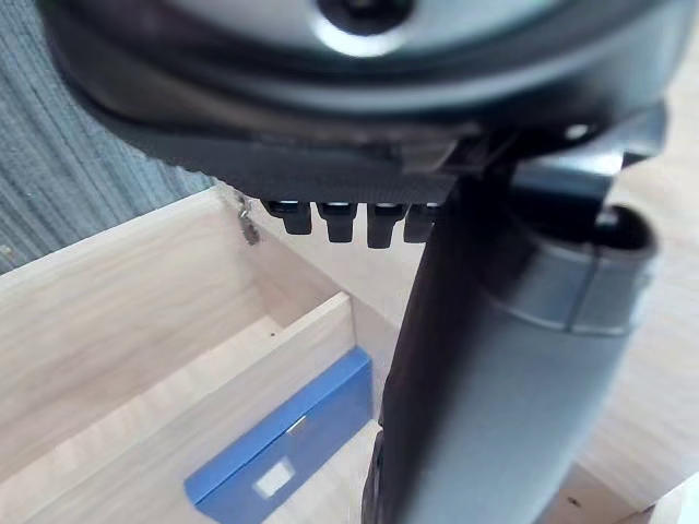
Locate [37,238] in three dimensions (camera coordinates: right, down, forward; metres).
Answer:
(-0.547, -0.068, 0.542)

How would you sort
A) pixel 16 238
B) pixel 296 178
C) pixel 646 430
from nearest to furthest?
1. pixel 296 178
2. pixel 646 430
3. pixel 16 238

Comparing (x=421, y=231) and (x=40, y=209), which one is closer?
(x=421, y=231)

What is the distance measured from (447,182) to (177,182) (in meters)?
0.70

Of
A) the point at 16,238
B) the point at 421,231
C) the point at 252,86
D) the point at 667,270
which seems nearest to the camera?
the point at 252,86

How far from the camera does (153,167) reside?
602 mm

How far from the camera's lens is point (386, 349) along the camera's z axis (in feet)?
1.42

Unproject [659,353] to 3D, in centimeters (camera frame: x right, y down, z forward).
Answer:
(19.5, 4.9, 21.4)

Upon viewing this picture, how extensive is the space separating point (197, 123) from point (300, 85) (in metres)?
0.02

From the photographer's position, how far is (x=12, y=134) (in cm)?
46.8

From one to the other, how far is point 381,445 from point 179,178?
2.288ft

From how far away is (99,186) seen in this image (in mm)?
568

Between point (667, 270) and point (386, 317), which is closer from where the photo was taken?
point (667, 270)

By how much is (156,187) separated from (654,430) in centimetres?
76.4

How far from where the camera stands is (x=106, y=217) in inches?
23.20

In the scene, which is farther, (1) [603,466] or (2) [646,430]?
(1) [603,466]

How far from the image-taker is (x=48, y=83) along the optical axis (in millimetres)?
468

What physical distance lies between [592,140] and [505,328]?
0.097 feet

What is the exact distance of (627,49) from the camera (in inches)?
1.59

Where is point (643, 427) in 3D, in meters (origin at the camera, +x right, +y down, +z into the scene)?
(0.205, 0.109, 0.237)

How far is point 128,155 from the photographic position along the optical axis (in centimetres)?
57.5

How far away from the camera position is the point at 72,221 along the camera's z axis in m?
0.56

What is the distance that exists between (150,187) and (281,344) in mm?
455
